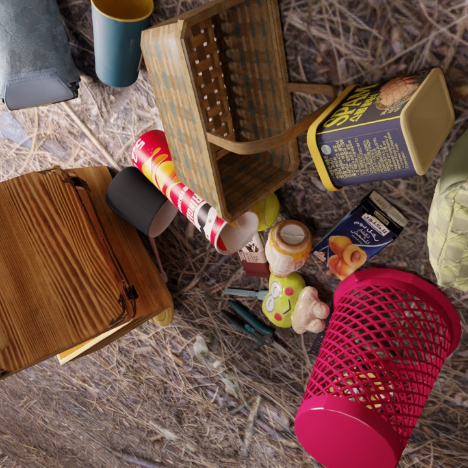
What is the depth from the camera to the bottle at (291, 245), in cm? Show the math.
Edges: (286, 219), (286, 276)
Real size parallel to the image plane ≈ 8.3 cm
Size in the image = 276 − 219 = 57 px
Focal length ≈ 600 px
Depth = focal length × real size ÷ size in the image = 600 × 8.3 ÷ 57 = 87.4 cm
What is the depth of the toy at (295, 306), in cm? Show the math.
Edges: (262, 307), (329, 307)
Real size parallel to the image plane ≈ 10.3 cm
Size in the image = 329 − 262 = 67 px
Depth = focal length × real size ÷ size in the image = 600 × 10.3 ÷ 67 = 92.2 cm
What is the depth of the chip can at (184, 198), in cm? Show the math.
Edges: (139, 136), (247, 244)
Real size parallel to the image plane ≈ 21.3 cm
Size in the image = √((247 − 139)² + (244 − 136)²) = 153 px
Depth = focal length × real size ÷ size in the image = 600 × 21.3 ÷ 153 = 83.5 cm
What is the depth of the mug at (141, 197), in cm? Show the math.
Edges: (113, 177), (165, 229)
Real size parallel to the image plane ≈ 12.0 cm
Size in the image = √((165 − 113)² + (229 − 177)²) = 74 px
Depth = focal length × real size ÷ size in the image = 600 × 12.0 ÷ 74 = 97.3 cm
